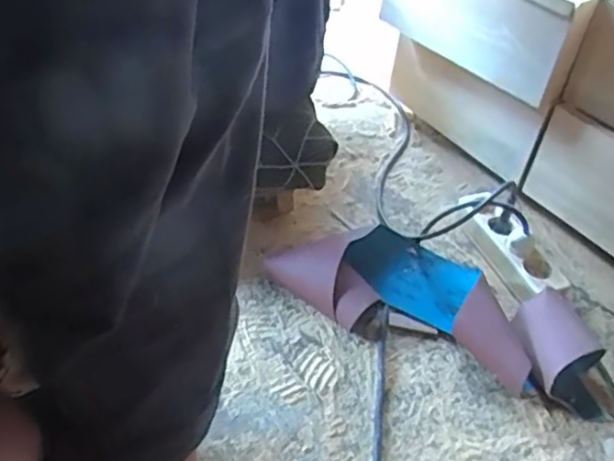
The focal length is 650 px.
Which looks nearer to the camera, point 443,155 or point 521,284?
point 521,284

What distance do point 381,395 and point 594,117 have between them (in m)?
0.444

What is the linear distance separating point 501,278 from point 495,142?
22.3 cm

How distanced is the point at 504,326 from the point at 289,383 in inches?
10.02

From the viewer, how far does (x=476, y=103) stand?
959 mm

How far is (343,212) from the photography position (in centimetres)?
90.6

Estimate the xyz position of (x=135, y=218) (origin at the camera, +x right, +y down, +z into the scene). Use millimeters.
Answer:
(-59, -4, 223)

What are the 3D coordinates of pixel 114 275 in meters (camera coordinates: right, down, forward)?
(-0.070, 0.016, 0.234)

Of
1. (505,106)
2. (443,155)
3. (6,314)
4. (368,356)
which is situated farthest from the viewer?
(443,155)

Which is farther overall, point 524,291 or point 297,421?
point 524,291

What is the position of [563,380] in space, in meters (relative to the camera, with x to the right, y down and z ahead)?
(0.293, 0.171, 0.732)

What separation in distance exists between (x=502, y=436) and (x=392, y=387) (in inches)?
4.93

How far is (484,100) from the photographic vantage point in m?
0.944

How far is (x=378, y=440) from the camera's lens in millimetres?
667

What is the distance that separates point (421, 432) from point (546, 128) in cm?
45.4

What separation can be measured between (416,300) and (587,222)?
28.0cm

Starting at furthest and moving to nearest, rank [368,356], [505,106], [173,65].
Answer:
1. [505,106]
2. [368,356]
3. [173,65]

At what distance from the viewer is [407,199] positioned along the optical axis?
95.0 cm

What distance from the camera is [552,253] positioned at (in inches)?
34.44

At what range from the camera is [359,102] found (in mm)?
1127

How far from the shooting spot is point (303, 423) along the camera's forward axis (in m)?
0.670

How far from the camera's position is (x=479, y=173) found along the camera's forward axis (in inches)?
39.46

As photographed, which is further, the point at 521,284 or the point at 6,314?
the point at 521,284
